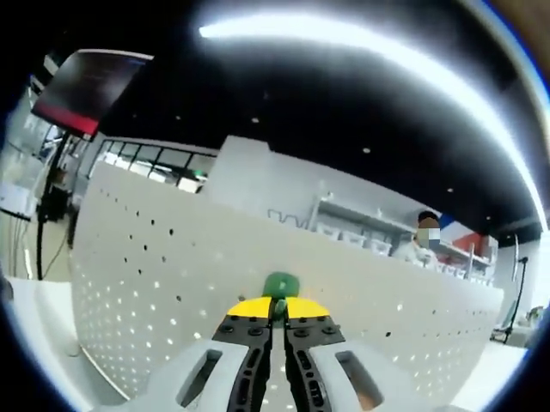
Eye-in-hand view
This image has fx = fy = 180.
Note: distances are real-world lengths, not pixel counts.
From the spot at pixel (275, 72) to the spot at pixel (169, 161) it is 3.3 m.
